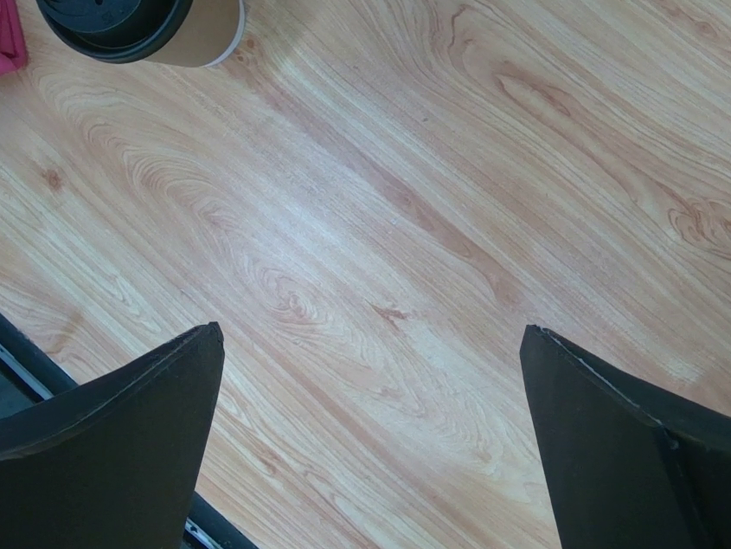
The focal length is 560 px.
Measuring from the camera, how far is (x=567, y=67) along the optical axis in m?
0.317

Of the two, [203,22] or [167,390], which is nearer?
[167,390]

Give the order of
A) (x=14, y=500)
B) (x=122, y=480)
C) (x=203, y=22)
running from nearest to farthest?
(x=14, y=500) < (x=122, y=480) < (x=203, y=22)

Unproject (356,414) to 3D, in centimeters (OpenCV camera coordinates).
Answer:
(-0.6, 9.5, 37.9)

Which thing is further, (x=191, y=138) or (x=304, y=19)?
(x=191, y=138)

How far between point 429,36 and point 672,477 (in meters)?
0.309

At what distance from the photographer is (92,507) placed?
8.3cm

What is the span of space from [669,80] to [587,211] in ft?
0.274

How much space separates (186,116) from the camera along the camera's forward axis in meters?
0.374

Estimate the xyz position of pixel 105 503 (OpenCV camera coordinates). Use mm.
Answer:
(-40, 36, 87)

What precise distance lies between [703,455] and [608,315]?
287 mm

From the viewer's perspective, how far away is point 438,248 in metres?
0.350

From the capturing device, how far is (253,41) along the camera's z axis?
1.168 ft

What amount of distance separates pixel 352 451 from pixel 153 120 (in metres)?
0.264

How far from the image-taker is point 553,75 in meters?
0.320

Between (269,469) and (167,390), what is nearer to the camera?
(167,390)

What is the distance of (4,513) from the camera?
0.210 feet

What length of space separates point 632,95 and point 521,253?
108 mm

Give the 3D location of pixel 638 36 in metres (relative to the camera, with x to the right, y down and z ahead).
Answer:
(0.152, -0.133, 0.307)

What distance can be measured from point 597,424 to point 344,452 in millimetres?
308

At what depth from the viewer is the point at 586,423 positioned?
103 mm

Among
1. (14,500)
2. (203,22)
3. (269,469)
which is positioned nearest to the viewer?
(14,500)

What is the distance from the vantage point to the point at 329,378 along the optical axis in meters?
0.380
